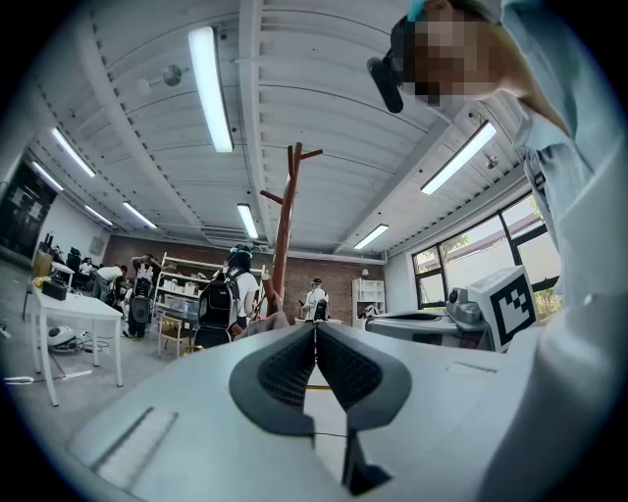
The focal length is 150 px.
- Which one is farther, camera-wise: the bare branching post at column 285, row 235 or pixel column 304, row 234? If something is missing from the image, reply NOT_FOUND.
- Pixel column 304, row 234.
